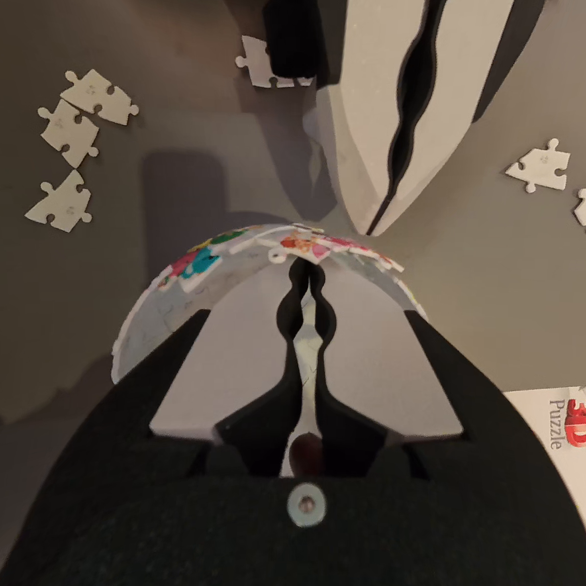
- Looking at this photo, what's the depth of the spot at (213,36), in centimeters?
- Approx. 19.5 cm
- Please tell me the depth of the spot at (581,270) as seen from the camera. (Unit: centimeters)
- Approx. 20.1 cm
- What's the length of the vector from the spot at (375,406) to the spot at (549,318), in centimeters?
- Approx. 20.6 cm
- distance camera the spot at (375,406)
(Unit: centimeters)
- Approx. 6.8 cm
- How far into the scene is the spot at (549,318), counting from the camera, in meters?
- Approx. 0.204 m
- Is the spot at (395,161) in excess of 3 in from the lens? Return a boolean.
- True
